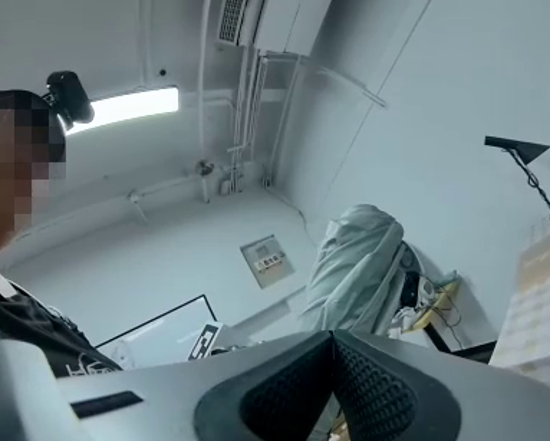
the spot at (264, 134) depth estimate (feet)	8.7
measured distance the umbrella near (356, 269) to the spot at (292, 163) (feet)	8.9
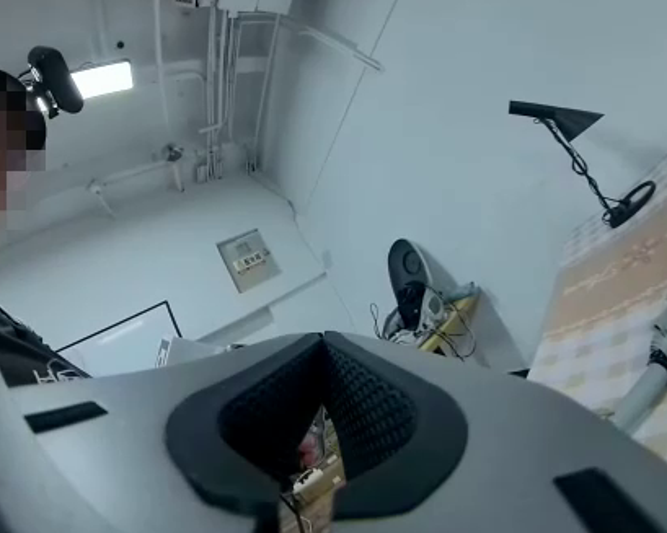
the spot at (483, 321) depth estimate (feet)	4.7
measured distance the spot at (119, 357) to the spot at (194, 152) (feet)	6.3
